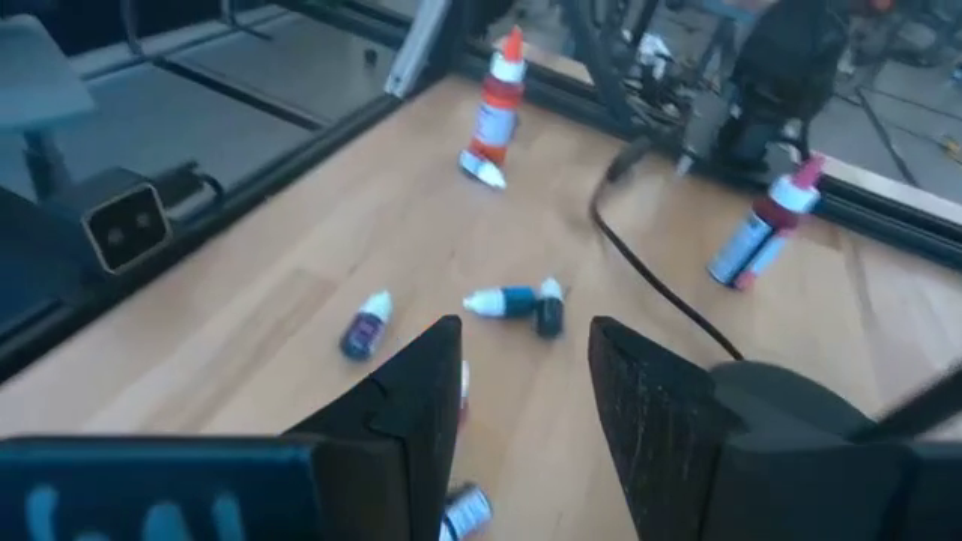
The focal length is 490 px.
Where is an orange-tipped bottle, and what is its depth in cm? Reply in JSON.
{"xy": [496, 122], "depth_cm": 42.7}
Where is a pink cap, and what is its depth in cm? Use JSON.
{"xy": [806, 178], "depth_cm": 34.3}
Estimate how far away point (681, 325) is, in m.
0.358
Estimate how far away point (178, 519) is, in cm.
3.8
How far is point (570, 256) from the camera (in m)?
0.389
